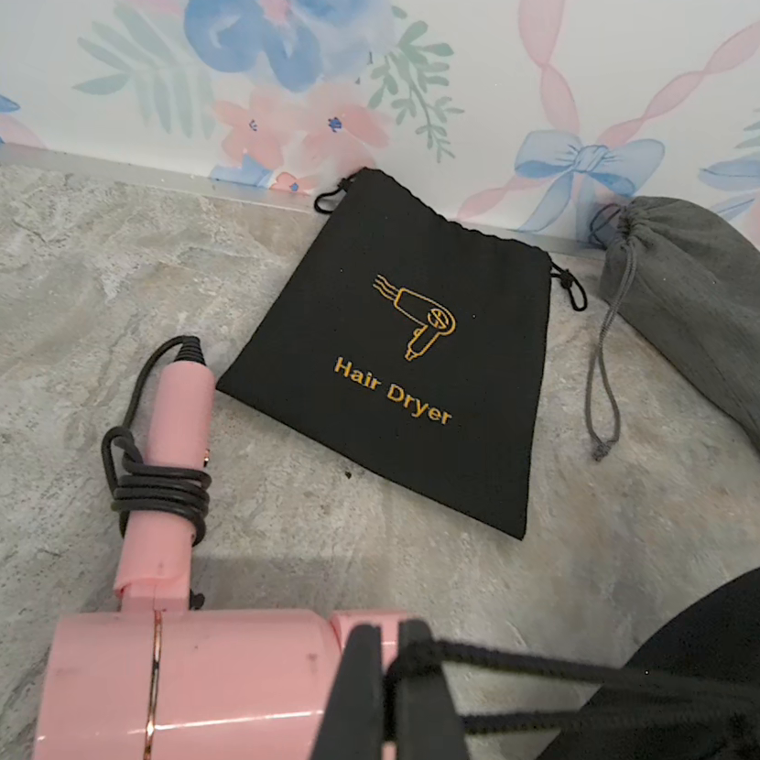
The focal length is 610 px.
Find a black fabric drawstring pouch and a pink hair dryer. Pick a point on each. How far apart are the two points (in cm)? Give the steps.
Black fabric drawstring pouch: pixel (390, 359), depth ≈ 45.0 cm
Pink hair dryer: pixel (182, 702), depth ≈ 23.8 cm
Gap in the image plane ≈ 13.2 cm
Depth gap = 45.0 − 23.8 = 21.2 cm
Total distance = √(gap in the image plane² + depth gap²) = √(13.2² + 21.2²) = 25.0 cm
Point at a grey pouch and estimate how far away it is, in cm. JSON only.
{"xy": [689, 282], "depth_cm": 48.2}
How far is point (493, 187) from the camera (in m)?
0.583
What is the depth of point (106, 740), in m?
0.224
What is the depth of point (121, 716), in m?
0.228
